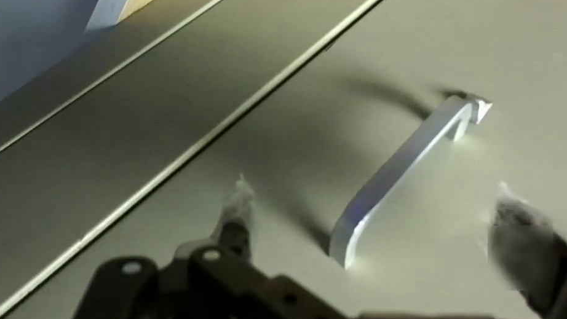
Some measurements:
Could you estimate how far the spot at 269,23 is from the camera, in centimeters?
=> 29.6
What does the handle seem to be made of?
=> It seems to be made of metal.
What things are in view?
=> A handle, pale flat panels and gripper fingers.
the depth at the spot at 275,181, in centimeters?
=> 22.7
is the spot at 40,271 nearer to camera compared to the spot at 297,53
Yes or no?
=> yes
The handle at 404,165 — depth, in centimeters?
=> 18.3
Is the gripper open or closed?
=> The gripper is open.
